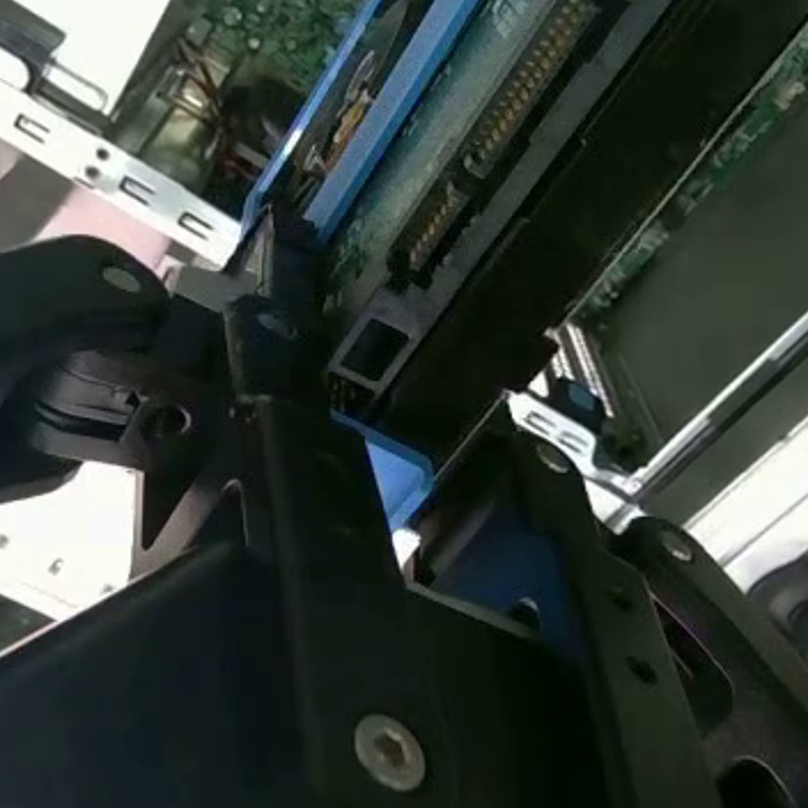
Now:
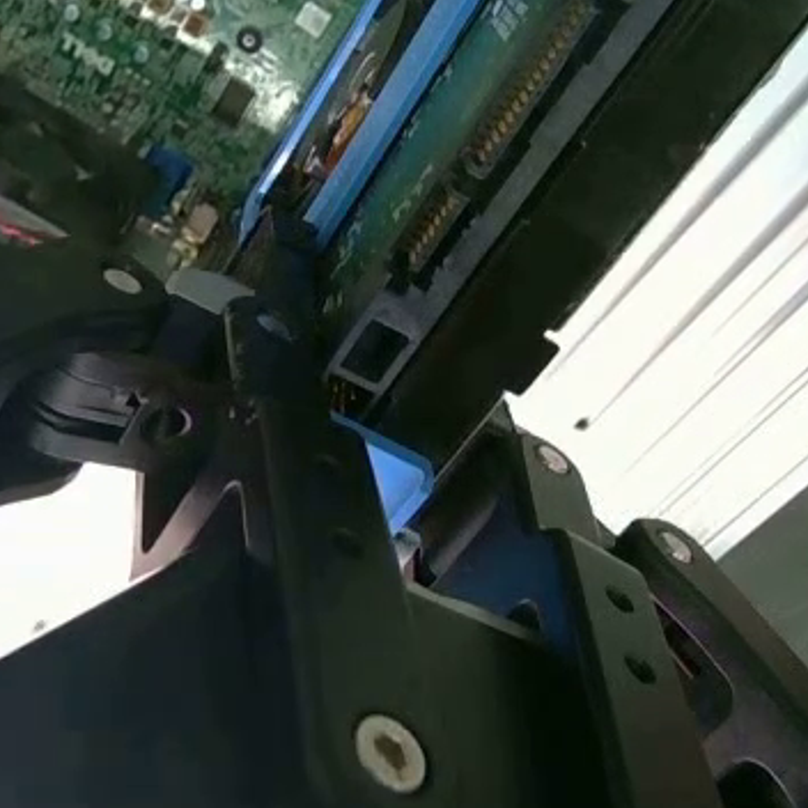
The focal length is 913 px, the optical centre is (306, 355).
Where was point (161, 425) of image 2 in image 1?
on the gripper
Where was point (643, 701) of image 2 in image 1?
on the gripper
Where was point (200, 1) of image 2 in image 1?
hidden
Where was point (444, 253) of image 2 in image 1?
moved
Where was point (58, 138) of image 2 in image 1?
hidden
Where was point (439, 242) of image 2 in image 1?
moved
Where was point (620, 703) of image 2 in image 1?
on the gripper
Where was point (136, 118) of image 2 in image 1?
hidden
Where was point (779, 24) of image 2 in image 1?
on the gripper
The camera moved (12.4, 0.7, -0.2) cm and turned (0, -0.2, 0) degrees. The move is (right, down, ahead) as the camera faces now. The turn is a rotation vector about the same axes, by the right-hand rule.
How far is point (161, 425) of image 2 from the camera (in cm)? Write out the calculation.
In image 1: it moves with the camera, so can't triangulate
Depth ≈ 11.3 cm
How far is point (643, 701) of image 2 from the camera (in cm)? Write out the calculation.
In image 1: it moves with the camera, so can't triangulate
Depth ≈ 8.3 cm
